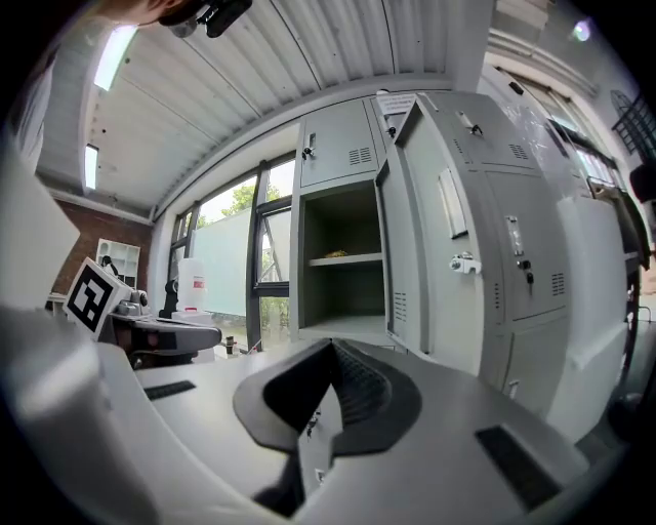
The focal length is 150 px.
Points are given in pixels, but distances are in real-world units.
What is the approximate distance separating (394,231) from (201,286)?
63.21 inches

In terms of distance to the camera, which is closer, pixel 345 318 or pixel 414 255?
pixel 414 255

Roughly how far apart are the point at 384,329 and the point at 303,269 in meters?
0.293

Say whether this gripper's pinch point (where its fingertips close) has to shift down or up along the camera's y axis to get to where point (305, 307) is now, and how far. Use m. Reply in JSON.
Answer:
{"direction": "down", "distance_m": 0.085}

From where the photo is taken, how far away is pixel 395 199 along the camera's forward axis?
12.53 inches

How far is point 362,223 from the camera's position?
0.780 meters

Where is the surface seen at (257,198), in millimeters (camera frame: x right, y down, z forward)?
(-803, -700, 1508)

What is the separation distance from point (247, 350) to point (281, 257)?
3.419 feet

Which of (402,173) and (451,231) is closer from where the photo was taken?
(451,231)

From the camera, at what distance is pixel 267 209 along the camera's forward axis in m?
1.481

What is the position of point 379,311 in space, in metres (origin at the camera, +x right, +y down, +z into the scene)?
(0.225, 0.227, 0.694)

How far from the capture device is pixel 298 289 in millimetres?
444

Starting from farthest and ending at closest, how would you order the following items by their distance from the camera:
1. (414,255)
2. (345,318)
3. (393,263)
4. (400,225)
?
(345,318)
(393,263)
(400,225)
(414,255)

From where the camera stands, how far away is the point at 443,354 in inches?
6.56

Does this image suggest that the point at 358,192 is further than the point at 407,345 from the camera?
Yes

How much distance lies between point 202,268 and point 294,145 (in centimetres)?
158.6

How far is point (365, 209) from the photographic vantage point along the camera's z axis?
61.5cm

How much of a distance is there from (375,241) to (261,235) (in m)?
1.211

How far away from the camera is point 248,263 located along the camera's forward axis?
4.629 ft

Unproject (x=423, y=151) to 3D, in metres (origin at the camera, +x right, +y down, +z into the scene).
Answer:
(0.153, -0.186, 0.202)

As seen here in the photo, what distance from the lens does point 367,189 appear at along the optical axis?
452mm

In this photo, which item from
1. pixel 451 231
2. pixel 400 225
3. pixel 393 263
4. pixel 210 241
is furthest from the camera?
pixel 210 241

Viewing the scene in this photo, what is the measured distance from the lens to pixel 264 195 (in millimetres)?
1587

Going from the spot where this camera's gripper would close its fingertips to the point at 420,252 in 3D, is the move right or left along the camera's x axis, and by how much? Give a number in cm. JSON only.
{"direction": "right", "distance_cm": 15.2}

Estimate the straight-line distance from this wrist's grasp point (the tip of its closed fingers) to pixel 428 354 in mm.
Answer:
196

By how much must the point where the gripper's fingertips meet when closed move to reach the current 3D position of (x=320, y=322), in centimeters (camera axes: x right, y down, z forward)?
(-3.3, 14.9, 39.8)

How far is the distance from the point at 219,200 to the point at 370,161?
2461 millimetres
